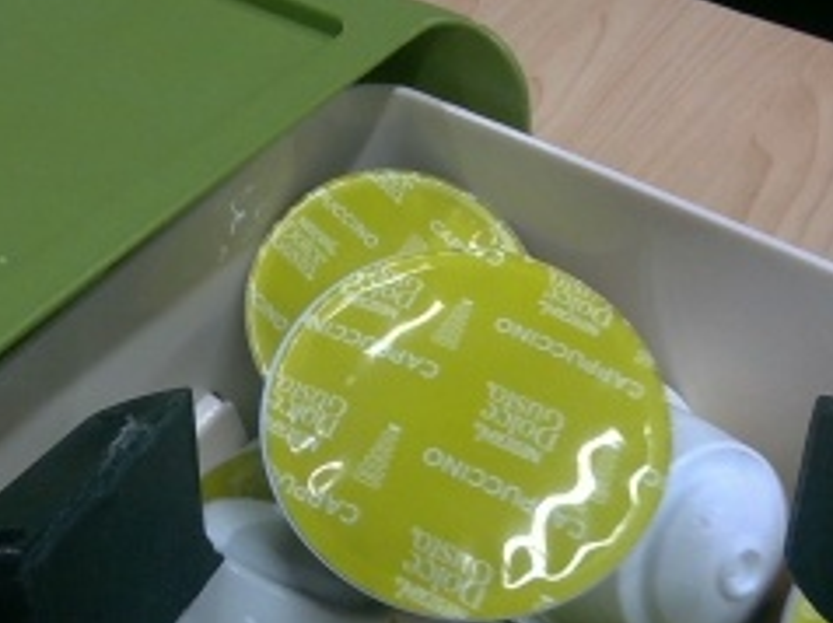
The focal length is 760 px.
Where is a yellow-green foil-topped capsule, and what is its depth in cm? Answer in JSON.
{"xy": [467, 432], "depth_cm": 9.7}
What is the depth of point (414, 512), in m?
0.094
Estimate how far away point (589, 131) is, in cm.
31.6
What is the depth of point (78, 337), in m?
0.108
